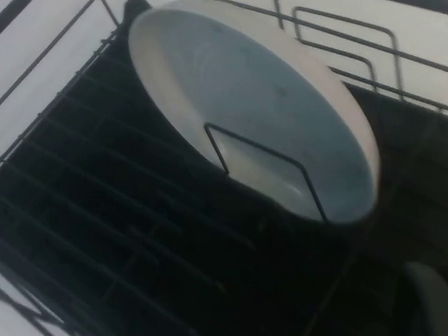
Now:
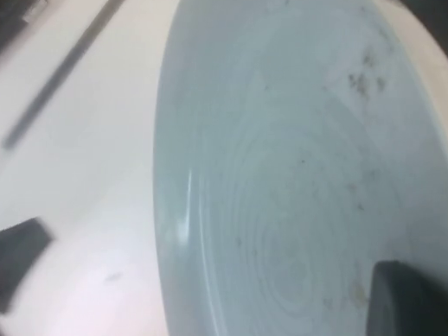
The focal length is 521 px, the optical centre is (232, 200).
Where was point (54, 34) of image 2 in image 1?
out of view
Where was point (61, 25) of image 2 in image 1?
out of view
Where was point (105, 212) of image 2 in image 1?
out of view
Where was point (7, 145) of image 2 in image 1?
out of view
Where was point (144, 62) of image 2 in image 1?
out of view
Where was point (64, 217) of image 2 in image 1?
out of view
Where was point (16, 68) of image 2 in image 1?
out of view
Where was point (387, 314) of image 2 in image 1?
on the gripper
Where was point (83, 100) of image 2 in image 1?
out of view
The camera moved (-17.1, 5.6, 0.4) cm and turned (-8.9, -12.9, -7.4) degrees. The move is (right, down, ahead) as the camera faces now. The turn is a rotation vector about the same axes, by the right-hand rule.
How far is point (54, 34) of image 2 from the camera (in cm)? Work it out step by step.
Same point in image 1: out of view, so can't triangulate
Depth: about 56.2 cm
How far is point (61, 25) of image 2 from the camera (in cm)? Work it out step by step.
Same point in image 1: out of view, so can't triangulate
Depth: about 56.0 cm
